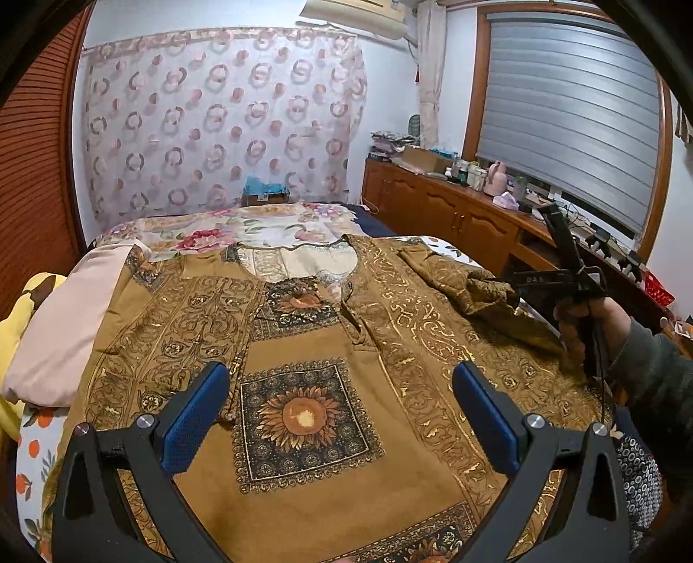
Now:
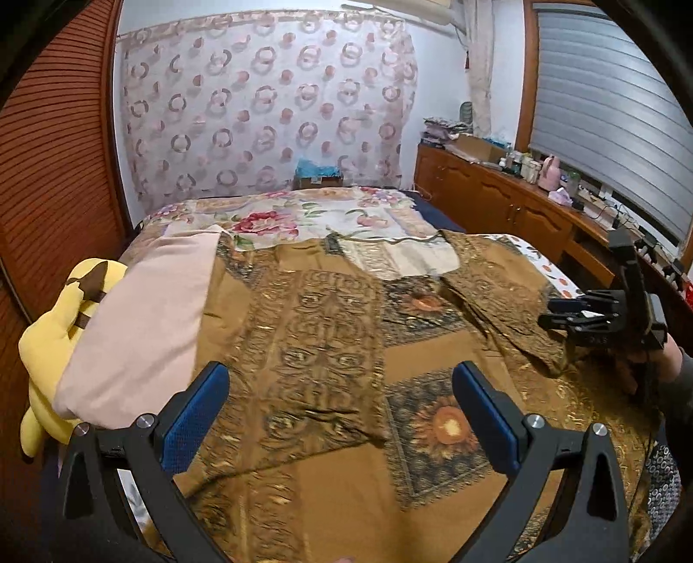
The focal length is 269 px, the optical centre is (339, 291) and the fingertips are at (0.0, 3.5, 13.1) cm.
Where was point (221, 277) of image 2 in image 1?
[126, 283]
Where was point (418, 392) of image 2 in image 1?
[273, 382]
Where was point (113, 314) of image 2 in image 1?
[46, 315]
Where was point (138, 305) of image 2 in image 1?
[65, 307]
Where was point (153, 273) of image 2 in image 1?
[80, 281]
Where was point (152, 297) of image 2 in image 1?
[75, 301]
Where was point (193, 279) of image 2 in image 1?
[106, 284]
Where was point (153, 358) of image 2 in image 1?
[67, 348]
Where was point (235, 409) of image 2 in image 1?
[118, 387]
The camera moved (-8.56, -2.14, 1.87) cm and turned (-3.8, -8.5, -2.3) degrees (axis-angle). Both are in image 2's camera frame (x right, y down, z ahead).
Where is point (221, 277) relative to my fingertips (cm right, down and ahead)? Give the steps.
Same point in image 1: (126, 283)
Lens distortion: too large to triangulate
Depth by eye ≈ 23.9 cm
Right of the camera ≈ -11.3 cm
Down from the camera ≈ -1.3 cm
From the fingertips = (right, down, depth) - fingertips = (-11.3, -1.3, 23.9) - (0.0, 3.5, 13.1) = (-11.3, -4.8, 10.8) cm
Is that point where the fingertips would close? no
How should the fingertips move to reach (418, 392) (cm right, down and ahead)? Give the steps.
Same point in image 1: (273, 382)
Lens distortion: too large to triangulate
Depth by eye ≈ 19.2 cm
Right of the camera ≈ 6.2 cm
Down from the camera ≈ 7.8 cm
From the fingertips = (right, down, depth) - fingertips = (6.2, 7.8, 19.2) - (0.0, 3.5, 13.1) = (6.2, 4.3, 6.1) cm
Is that point where the fingertips would close? no
